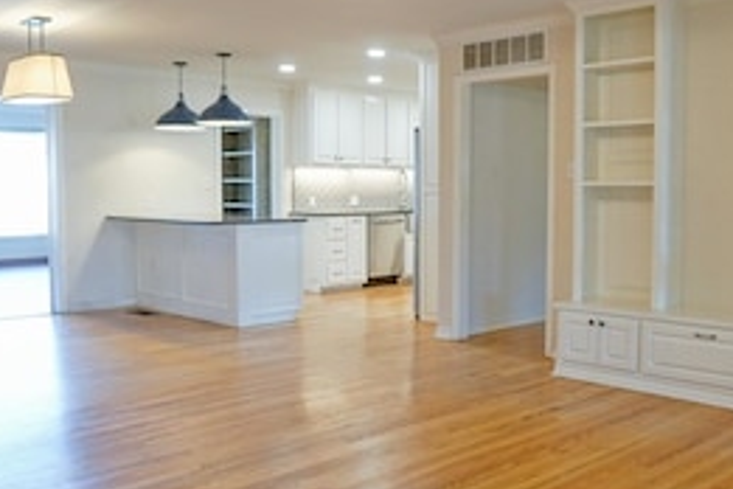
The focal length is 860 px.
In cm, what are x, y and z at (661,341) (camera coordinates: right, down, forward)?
(183, 60, 528)

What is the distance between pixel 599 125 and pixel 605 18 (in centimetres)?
77

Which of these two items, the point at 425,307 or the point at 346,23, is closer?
the point at 346,23

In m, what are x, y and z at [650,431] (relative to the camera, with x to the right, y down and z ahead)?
(1.51, 0.99, 4.50)

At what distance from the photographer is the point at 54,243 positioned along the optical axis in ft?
28.8

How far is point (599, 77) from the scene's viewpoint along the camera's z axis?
6.10 metres

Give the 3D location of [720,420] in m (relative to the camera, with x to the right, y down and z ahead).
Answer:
(1.97, 0.98, 4.70)

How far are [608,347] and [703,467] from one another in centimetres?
170

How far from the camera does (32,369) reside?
6.12 metres

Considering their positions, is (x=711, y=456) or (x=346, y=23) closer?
(x=711, y=456)

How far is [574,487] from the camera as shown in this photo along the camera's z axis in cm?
367

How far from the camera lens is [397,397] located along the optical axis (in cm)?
526

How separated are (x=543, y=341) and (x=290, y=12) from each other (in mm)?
3279

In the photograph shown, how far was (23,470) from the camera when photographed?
3935 millimetres

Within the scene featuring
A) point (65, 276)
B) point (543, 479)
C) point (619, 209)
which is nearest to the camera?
point (543, 479)

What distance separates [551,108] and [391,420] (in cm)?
286

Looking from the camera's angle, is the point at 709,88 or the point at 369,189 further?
the point at 369,189

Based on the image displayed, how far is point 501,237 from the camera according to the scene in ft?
24.8

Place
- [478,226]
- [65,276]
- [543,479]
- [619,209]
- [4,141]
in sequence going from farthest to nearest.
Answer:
[4,141] > [65,276] > [478,226] > [619,209] > [543,479]

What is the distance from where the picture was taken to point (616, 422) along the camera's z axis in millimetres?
4658

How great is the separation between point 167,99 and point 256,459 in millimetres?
6254

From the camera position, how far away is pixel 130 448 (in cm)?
425

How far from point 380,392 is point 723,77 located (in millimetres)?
2957
